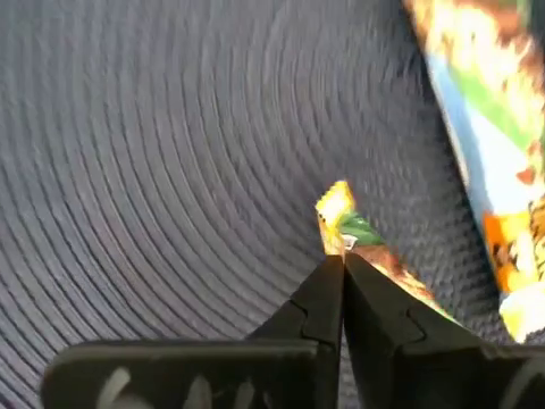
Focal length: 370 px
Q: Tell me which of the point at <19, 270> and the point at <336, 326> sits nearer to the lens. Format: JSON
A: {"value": "point at <336, 326>"}
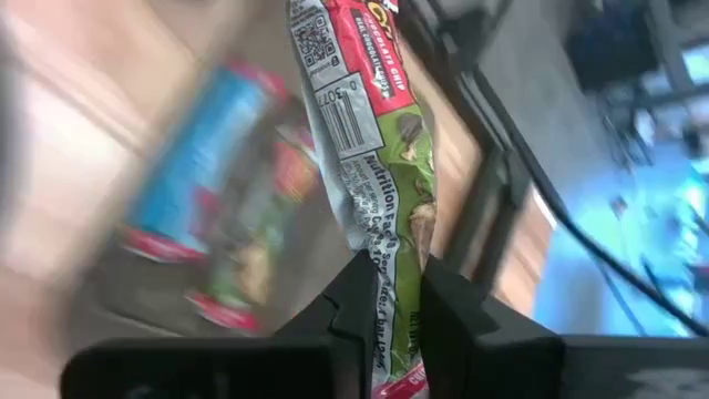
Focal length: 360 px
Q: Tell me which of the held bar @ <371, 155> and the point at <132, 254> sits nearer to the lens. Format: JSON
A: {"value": "held bar @ <371, 155>"}
